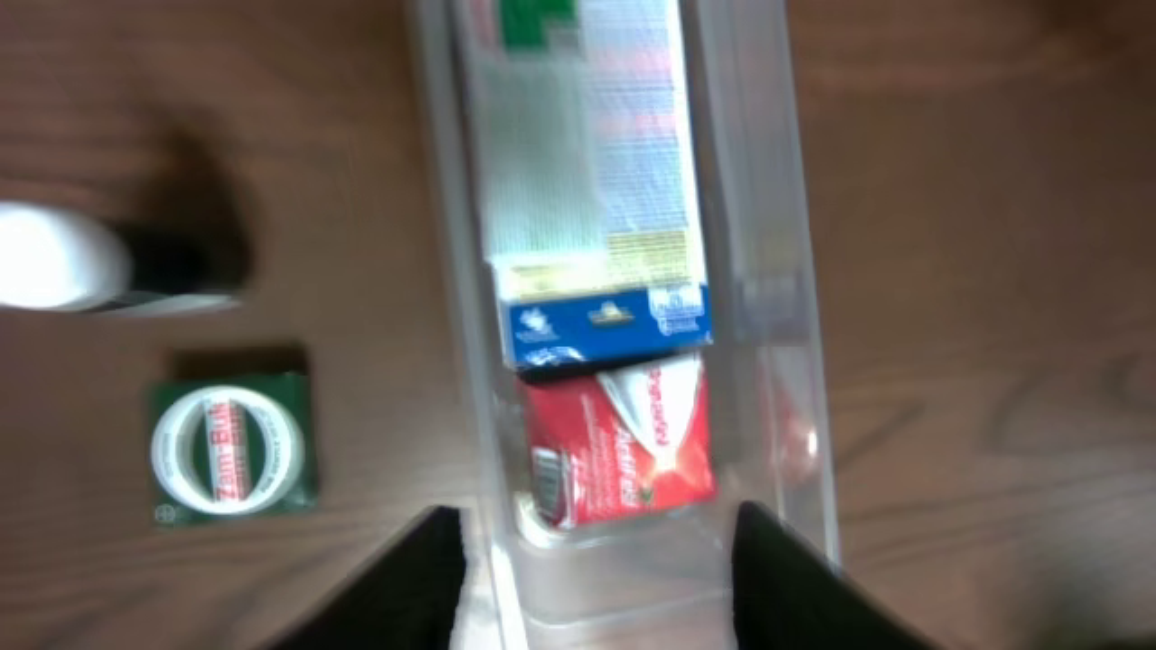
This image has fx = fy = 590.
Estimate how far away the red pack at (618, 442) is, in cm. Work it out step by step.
Actual span ≈ 8.7 cm
Edges: (531, 459), (707, 426)
Span in the image = √((707 - 531)² + (459 - 426)²) = 179 px
Distance = focal length × actual span / span in the image = 590 × 8.7 / 179 = 28.7 cm
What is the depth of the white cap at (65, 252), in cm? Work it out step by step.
Actual span ≈ 3.0 cm
Edges: (65, 212), (65, 309)
Span in the image = 309 - 212 = 97 px
Distance = focal length × actual span / span in the image = 590 × 3.0 / 97 = 18.2 cm
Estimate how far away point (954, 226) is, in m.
0.345
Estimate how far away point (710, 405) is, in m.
0.321
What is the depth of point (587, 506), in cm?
26.7
